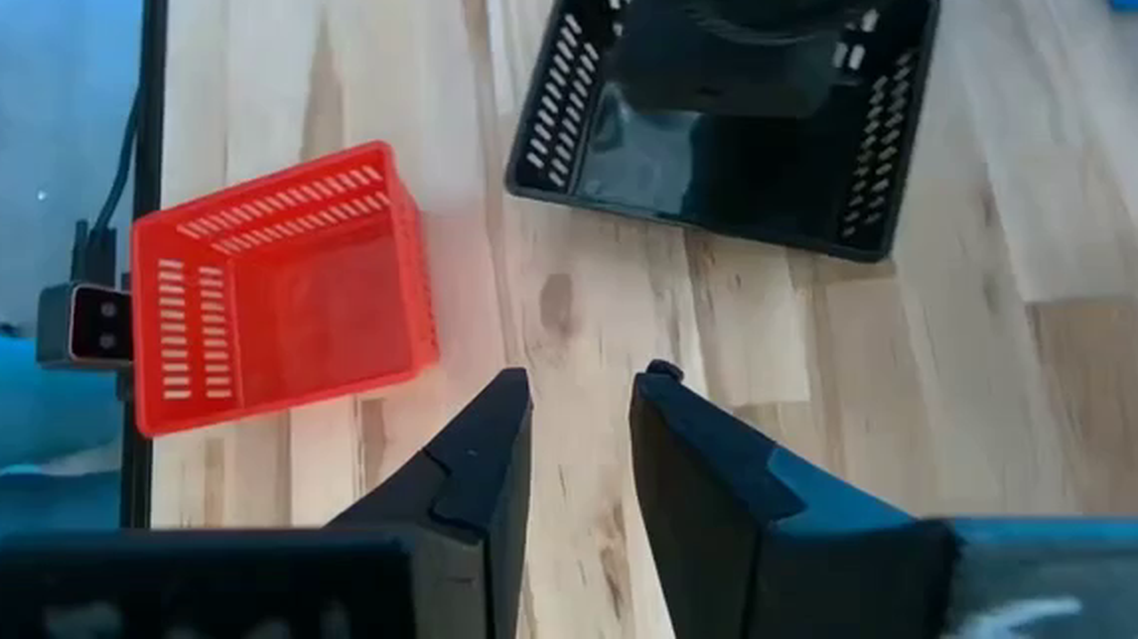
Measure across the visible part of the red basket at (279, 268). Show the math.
True size: about 12.2 cm
Edges: (246, 183), (297, 403)
Apparent size = sqrt((297 - 246)^2 + (403 - 183)^2) = 226 px
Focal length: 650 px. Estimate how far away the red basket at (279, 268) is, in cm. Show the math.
Distance from the camera = focal length * true size / apparent size = 650 * 12.2 / 226 = 35.1 cm
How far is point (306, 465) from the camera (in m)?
0.344
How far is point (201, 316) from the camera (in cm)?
35.2
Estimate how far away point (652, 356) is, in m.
0.302
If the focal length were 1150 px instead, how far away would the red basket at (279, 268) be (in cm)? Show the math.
Distance from the camera = focal length * true size / apparent size = 1150 * 12.2 / 226 = 62.1 cm
